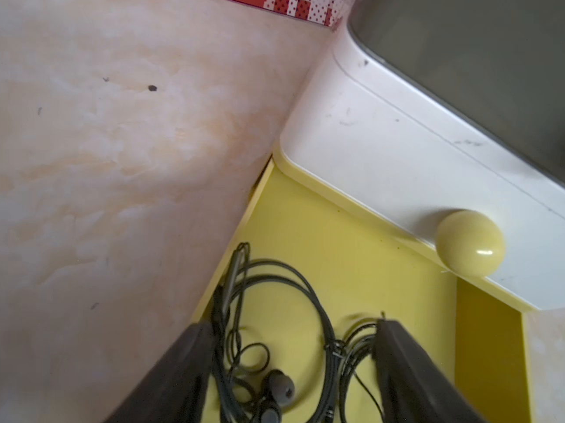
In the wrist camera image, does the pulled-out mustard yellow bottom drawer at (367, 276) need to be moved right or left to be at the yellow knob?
right
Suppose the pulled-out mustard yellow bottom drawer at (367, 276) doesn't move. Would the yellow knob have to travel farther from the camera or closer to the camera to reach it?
farther
